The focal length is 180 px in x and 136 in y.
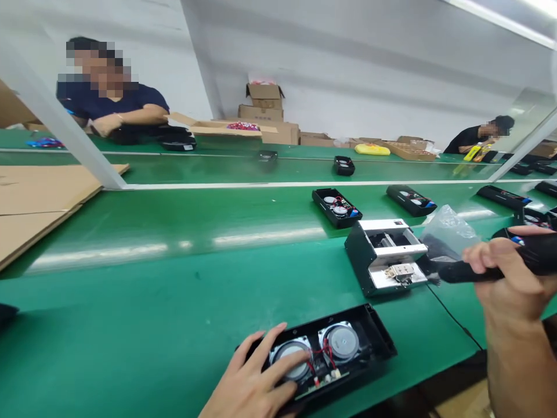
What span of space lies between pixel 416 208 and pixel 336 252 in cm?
45.9

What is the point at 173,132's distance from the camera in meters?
1.308

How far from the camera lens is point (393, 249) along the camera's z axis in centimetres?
31.9

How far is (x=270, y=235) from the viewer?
0.591 metres

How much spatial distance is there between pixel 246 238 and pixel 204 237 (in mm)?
113

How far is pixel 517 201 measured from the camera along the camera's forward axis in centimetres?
60.6

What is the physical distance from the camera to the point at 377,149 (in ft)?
4.093

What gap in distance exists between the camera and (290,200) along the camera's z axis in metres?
0.720

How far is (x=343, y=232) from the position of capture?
550 millimetres

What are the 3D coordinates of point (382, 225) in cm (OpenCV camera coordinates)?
(23.9, 5.2, 37.8)

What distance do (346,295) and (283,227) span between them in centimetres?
32.0

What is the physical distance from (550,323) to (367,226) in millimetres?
1296

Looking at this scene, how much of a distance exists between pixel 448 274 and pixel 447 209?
0.264m

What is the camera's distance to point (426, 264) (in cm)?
36.7

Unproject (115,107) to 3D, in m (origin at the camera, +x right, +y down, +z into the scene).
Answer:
(-0.864, -0.754, 1.339)

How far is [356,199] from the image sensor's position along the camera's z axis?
680 mm

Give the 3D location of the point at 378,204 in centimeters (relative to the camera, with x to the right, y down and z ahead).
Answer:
(40.7, -2.6, 66.9)
